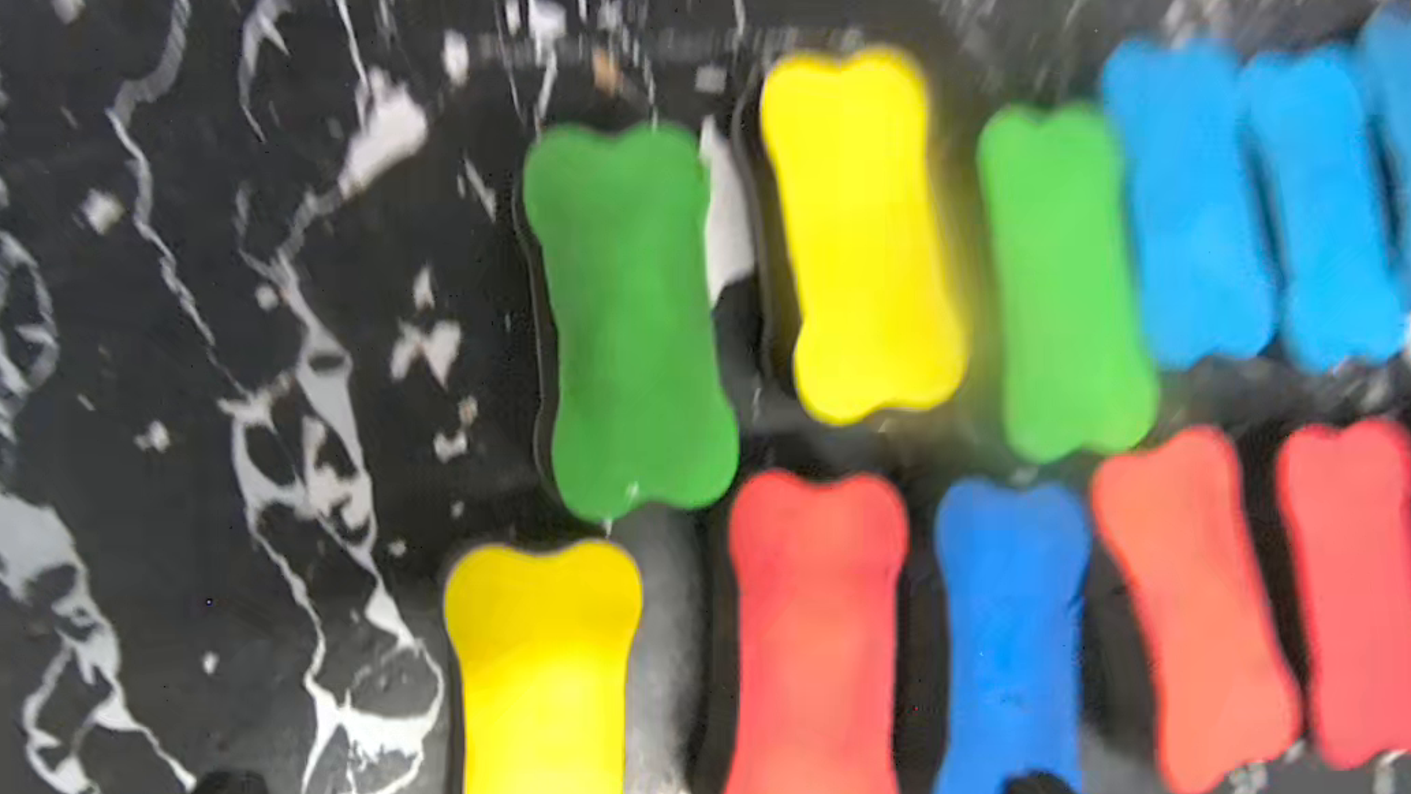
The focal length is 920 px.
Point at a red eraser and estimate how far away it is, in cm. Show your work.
Pixel: (817, 541)
Edge pixels: (739, 672), (894, 676)
Size in pixels = √((894 − 739)² + (676 − 672)²) = 155 px
True size ≈ 3.2 cm
Distance from the camera = focal length × true size / size in pixels = 920 × 3.2 / 155 = 19.0 cm
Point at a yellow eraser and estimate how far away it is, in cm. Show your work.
Pixel: (544, 615)
Edge pixels: (464, 760), (625, 760)
Size in pixels = 625 − 464 = 161 px
True size ≈ 3.0 cm
Distance from the camera = focal length × true size / size in pixels = 920 × 3.0 / 161 = 17.1 cm
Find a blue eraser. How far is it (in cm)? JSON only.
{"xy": [1008, 536], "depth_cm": 19.3}
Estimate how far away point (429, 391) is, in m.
0.188
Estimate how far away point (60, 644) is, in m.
0.169
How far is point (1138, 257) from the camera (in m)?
0.208
